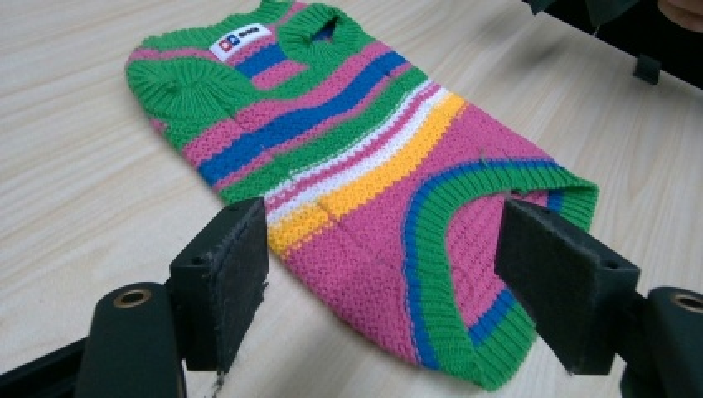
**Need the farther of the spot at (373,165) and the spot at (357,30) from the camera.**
the spot at (357,30)

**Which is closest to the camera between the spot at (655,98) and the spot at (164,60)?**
the spot at (164,60)

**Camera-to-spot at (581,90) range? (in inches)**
~11.4 in

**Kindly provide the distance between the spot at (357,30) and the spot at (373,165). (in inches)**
~4.7 in

